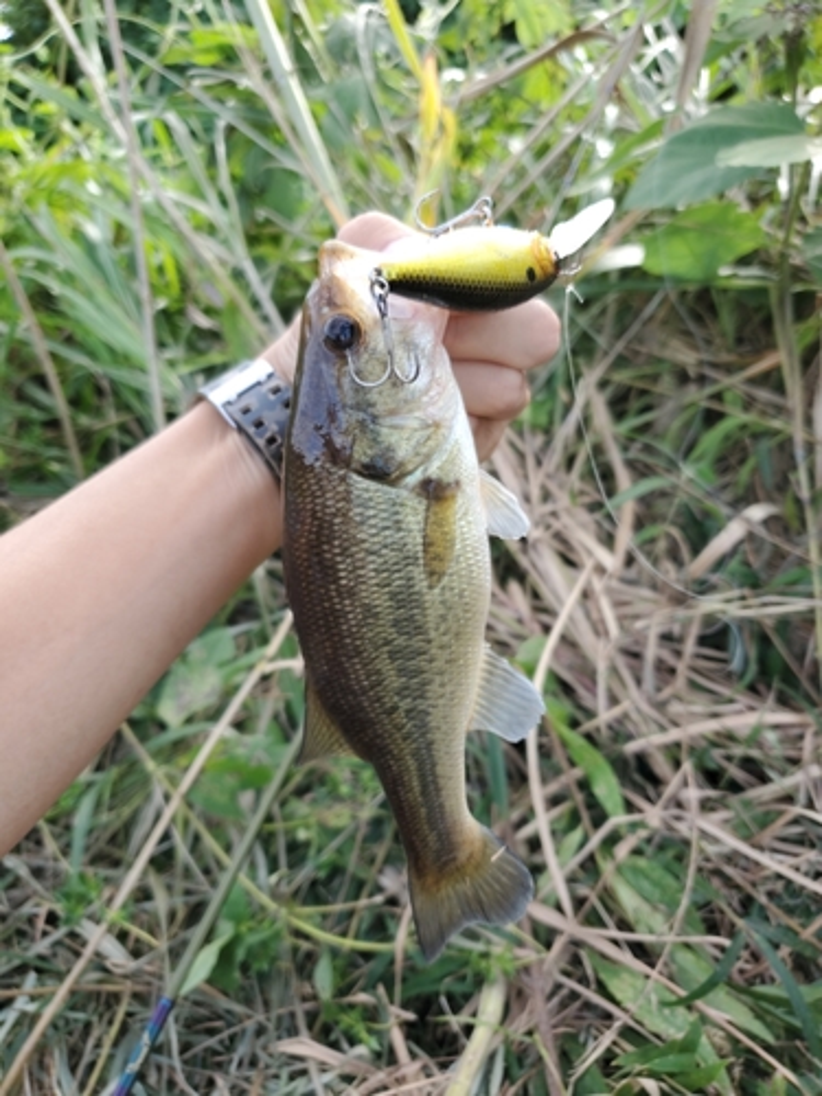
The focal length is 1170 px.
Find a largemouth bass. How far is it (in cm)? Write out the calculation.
Pixel: (402, 584)
Edges: (336, 242), (441, 945)
Span in the image = sqrt((441 - 336)^2 + (945 - 242)^2) = 711 px
Physical span ≈ 23.3 cm
Depth = focal length * physical span / span in the image = 1170 * 23.3 / 711 = 38.3 cm
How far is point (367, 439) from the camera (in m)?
0.38
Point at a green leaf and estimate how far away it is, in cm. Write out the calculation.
Pixel: (702, 152)
Edges: (625, 204), (790, 108)
Span in the image = sqrt((790 - 625)^2 + (204 - 108)^2) = 191 px
Physical span ≈ 7.9 cm
Depth = focal length * physical span / span in the image = 1170 * 7.9 / 191 = 48.4 cm
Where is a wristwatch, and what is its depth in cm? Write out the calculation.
Pixel: (255, 406)
Edges: (233, 369), (281, 476)
Span in the image = sqrt((281 - 233)^2 + (476 - 369)^2) = 117 px
Physical span ≈ 4.6 cm
Depth = focal length * physical span / span in the image = 1170 * 4.6 / 117 = 46.0 cm
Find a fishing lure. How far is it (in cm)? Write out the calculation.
Pixel: (487, 259)
Edges: (373, 286), (610, 215)
Span in the image = sqrt((610 - 373)^2 + (286 - 215)^2) = 247 px
Physical span ≈ 7.2 cm
Depth = focal length * physical span / span in the image = 1170 * 7.2 / 247 = 34.1 cm
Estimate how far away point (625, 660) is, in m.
0.56
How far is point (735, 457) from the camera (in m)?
0.60
